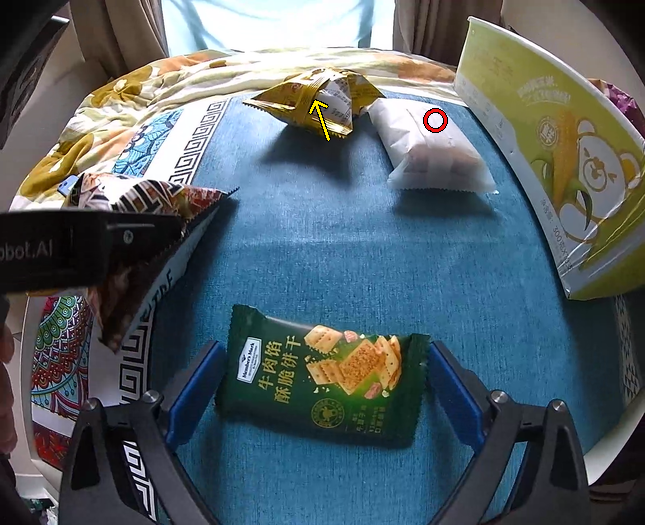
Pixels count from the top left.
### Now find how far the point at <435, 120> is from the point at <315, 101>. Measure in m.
0.086

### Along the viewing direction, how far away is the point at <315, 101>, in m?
0.139

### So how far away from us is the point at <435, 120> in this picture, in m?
0.138

